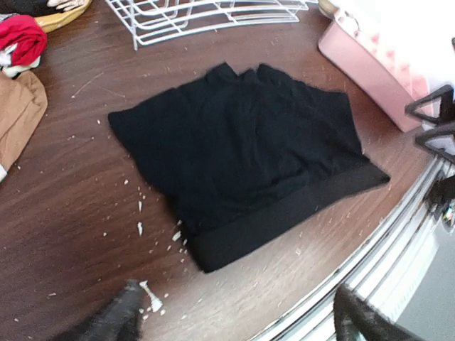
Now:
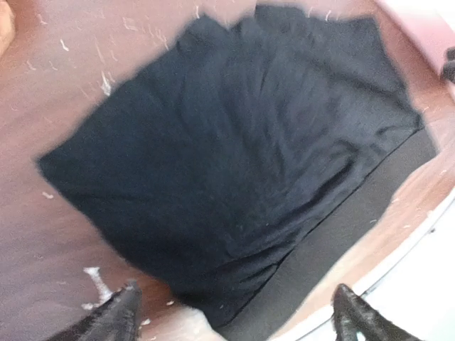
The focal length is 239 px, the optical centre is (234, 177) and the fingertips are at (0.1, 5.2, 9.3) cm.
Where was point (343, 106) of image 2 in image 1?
[301, 134]
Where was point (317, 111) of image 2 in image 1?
[282, 133]
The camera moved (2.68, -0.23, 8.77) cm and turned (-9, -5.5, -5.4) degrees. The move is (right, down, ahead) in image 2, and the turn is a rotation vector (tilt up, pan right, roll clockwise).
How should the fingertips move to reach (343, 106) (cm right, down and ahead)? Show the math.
Match in image 1: (301, 134)
Lens distortion: too large to triangulate
Depth by eye ≈ 20.7 cm
Right of the camera ≈ 10.5 cm
Down from the camera ≈ -6.8 cm
From the fingertips = (right, down, depth) - fingertips = (10.5, -6.8, 20.7) - (0.1, 5.2, 9.3) = (10.4, -12.0, 11.4) cm
Between the fingers? no
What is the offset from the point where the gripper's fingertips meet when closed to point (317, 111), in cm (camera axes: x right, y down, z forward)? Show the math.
Match in image 1: (282, 133)
Lens distortion: too large to triangulate
Depth by eye ≈ 19.8 cm
Right of the camera ≈ 7.4 cm
Down from the camera ≈ -5.8 cm
From the fingertips = (right, down, depth) - fingertips = (7.4, -5.8, 19.8) - (0.1, 5.2, 9.3) = (7.3, -11.0, 10.5) cm
Between the fingers? no
